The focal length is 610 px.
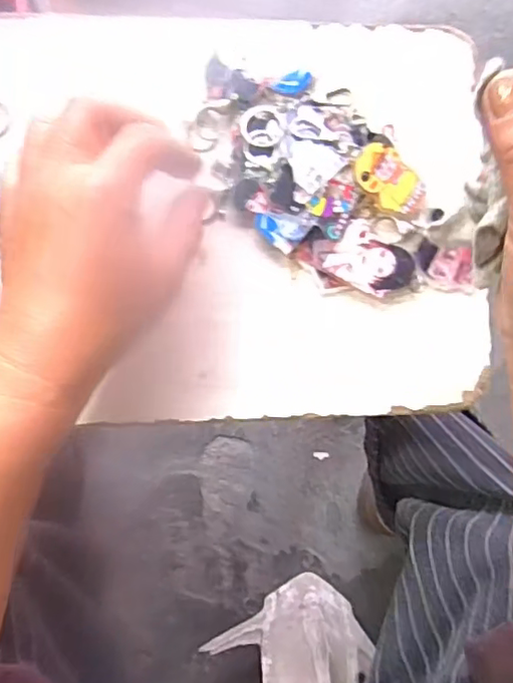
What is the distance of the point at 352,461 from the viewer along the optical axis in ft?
2.511

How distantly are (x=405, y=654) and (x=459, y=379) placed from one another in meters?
0.187

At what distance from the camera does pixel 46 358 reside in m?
0.248

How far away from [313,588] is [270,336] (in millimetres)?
493

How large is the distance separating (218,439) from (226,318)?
450 mm

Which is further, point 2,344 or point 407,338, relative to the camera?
point 407,338

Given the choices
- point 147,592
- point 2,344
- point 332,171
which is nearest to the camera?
point 2,344

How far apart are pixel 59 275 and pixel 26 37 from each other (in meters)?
0.177

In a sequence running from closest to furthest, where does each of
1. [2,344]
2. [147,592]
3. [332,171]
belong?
[2,344] < [332,171] < [147,592]

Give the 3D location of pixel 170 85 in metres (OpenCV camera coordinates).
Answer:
(-0.049, -0.147, 0.346)

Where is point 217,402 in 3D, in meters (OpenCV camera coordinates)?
(-0.022, 0.035, 0.346)

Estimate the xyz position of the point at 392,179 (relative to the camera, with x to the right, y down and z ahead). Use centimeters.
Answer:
(7.8, -9.3, 34.3)

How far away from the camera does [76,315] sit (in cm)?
25.1

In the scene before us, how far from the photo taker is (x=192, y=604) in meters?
0.782

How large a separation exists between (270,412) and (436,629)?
17.6cm

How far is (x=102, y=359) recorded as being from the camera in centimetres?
26.1

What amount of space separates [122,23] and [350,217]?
170mm

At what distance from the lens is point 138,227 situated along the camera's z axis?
0.844 ft

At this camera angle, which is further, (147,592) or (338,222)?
(147,592)

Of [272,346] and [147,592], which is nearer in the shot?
[272,346]

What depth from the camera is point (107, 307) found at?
0.840ft

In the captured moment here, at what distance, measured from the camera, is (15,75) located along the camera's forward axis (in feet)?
1.113

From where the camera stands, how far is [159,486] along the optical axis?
2.533 feet
